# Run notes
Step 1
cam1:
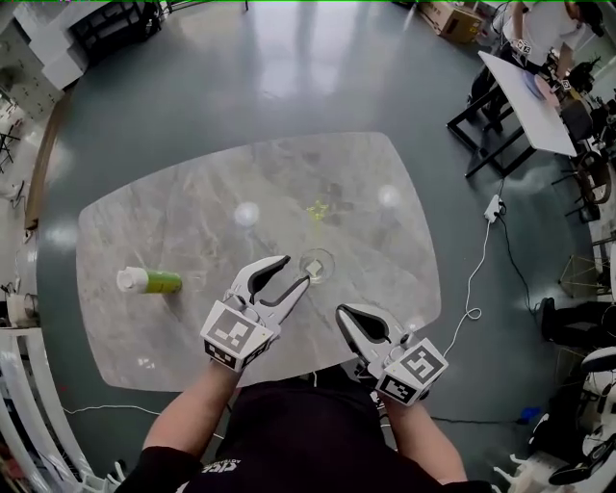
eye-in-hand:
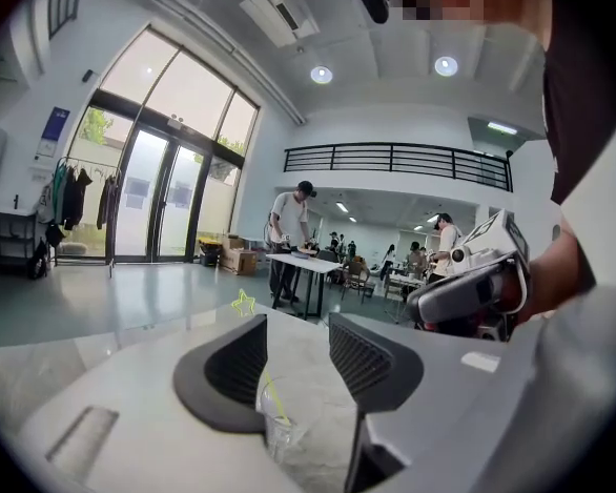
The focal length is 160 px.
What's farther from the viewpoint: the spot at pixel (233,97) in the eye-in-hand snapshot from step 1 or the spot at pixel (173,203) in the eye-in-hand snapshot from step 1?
The spot at pixel (233,97) in the eye-in-hand snapshot from step 1

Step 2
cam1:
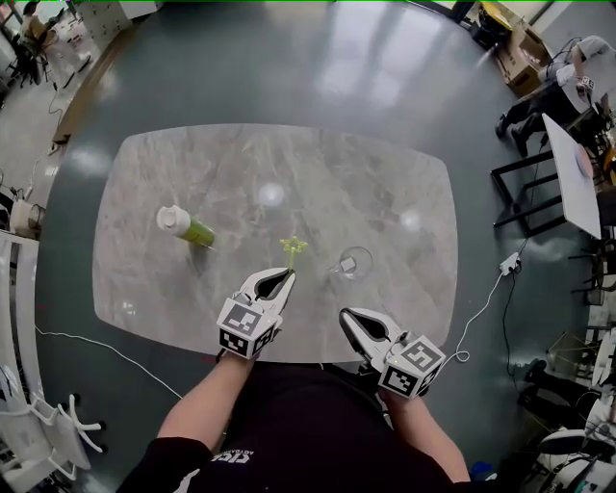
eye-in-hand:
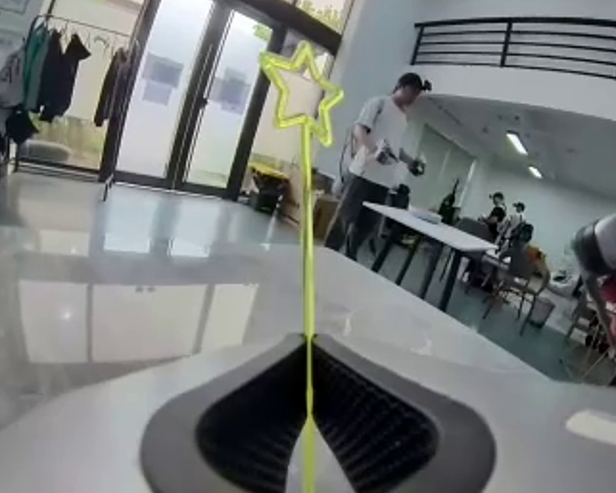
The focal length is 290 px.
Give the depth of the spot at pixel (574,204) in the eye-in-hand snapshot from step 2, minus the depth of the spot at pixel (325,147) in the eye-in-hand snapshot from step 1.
3.1 feet

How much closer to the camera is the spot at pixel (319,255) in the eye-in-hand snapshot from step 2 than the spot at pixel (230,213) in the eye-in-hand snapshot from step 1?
9.4 feet

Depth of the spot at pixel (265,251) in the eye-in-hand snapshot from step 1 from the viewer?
About 12.5 feet

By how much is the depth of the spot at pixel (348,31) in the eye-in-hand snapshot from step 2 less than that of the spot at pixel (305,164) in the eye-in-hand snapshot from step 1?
2.7 feet

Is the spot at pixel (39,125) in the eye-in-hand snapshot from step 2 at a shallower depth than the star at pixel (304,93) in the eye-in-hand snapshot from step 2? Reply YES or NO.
YES

